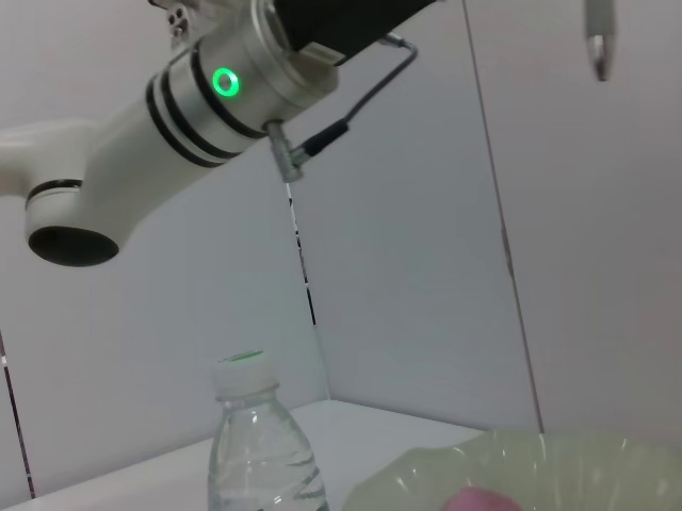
more distant of the surface at (530, 322) / the surface at (554, 442)	the surface at (530, 322)
the surface at (34, 279) depth estimate	778 millimetres
which nearer the surface at (22, 368) or the surface at (526, 397)	the surface at (526, 397)
sensor-to-surface at (236, 467) distance	306 millimetres
distance from camera to the surface at (261, 178)	940 millimetres
